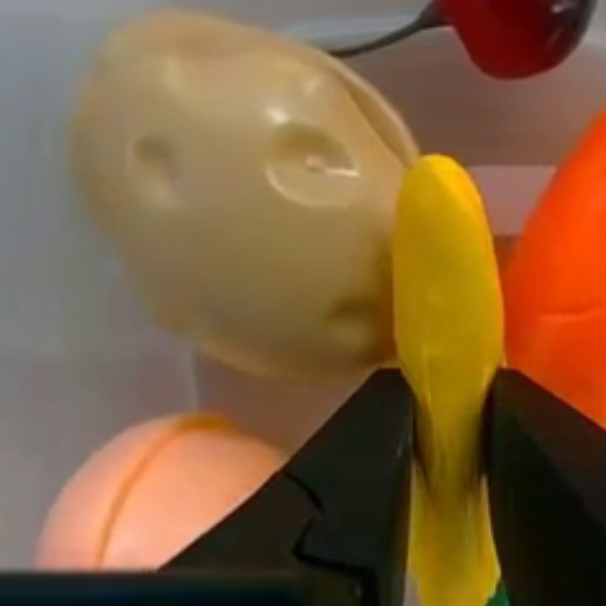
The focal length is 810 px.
Operator: How do I get the tan potato at [244, 151] to the location of the orange carrot at [594, 279]? Answer in camera directions: left/right, up/down, forward/back. Answer in cm. Use signs: + is right and up and forward. Answer in JSON.
Robot: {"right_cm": 4.3, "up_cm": -1.5, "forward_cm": 1.0}
Operator: Is the tan potato at [244, 151] narrow enough to fit in a gripper that opens to 2.2 cm? Answer in JSON.
Robot: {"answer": false}
